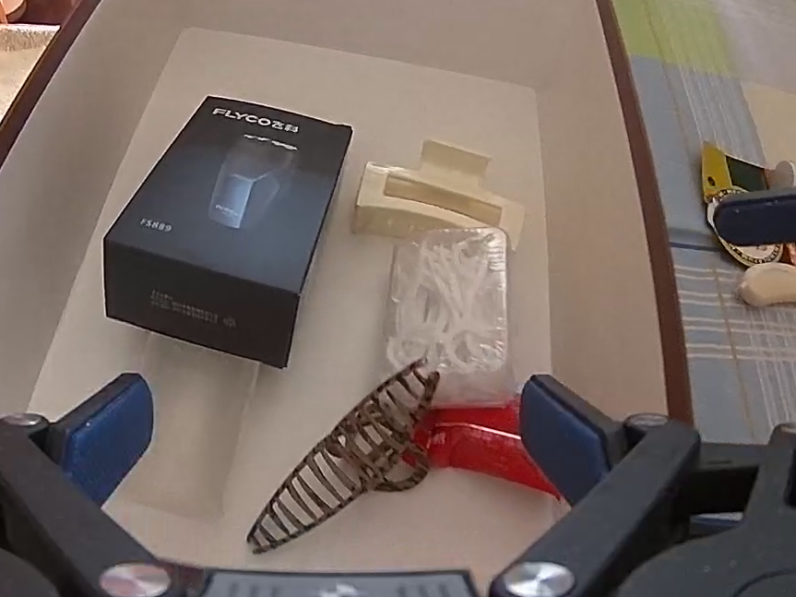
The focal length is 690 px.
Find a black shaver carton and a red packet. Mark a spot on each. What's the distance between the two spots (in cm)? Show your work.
Black shaver carton: pixel (228, 234), depth ≈ 26.6 cm
Red packet: pixel (486, 442), depth ≈ 27.0 cm
Offset across the image ≈ 13.6 cm
Depth offset = 27.0 - 26.6 = 0.4 cm
Distance = √(offset across the image² + depth offset²) = √(13.6² + 0.4²) = 13.6 cm
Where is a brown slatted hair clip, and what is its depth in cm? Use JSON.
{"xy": [352, 465], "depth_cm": 25.3}
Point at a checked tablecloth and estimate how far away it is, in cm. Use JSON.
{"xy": [721, 64], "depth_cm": 49.9}
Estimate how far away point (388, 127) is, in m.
0.404
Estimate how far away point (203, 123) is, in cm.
32.3
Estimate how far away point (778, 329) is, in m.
0.352
